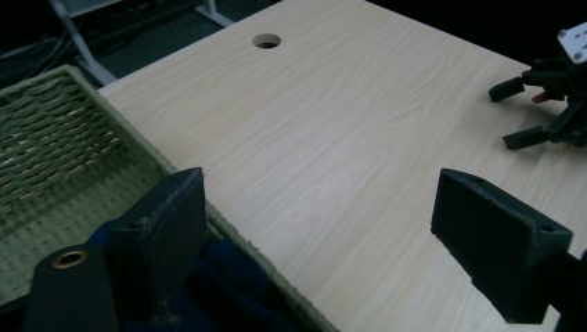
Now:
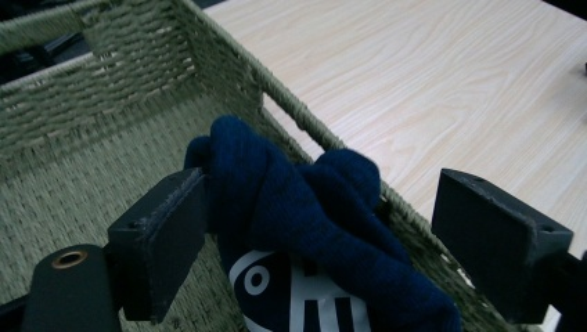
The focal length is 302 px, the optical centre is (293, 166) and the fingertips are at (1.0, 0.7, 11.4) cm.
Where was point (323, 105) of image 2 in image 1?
[251, 161]
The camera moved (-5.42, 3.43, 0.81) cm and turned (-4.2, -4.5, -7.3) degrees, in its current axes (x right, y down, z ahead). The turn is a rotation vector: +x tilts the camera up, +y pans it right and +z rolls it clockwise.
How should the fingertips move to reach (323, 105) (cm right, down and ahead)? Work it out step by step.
Match in image 1: (251, 161)
Lens distortion: small
Without the rotation = (251, 161) rotated by (4.2, 4.5, 7.3) degrees = (277, 135)
Parallax in x = 277 - 323 = -46 px
Pixels from centre = 277 - 293 = -16 px
Depth = (focal length * move right - pixels from centre * move ahead) / parallax = (302 * (-5.42) - (-16) * 0.81) / (-46) = (-1636.84 - (-12.96)) / (-46) = -1623.88 / (-46) = 35.3 cm
Right of the camera = (x - centre x) * depth / focal length = (323 - 293) * 35.3 / 302 = 3.5 cm
Down from the camera = (y - centre y) * depth / focal length = (105 - 166) * 35.3 / 302 = -7.1 cm
From the fingertips = (right, down, depth) - fingertips = (3.5, -7.1, 35.3) - (1.0, 0.7, 11.4) = (2.5, -7.8, 23.9) cm
Between the fingers? no
